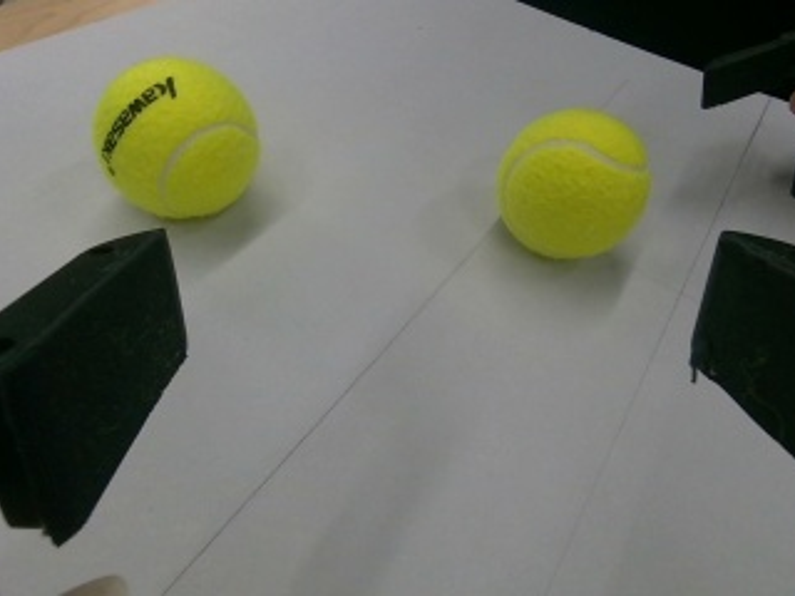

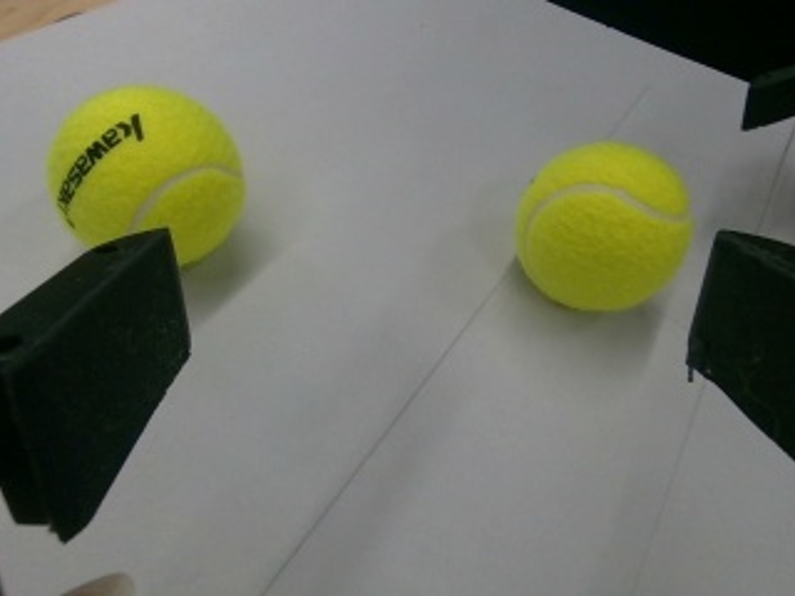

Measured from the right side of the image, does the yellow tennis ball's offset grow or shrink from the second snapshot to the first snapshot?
Grow.
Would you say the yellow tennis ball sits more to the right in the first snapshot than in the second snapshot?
No.
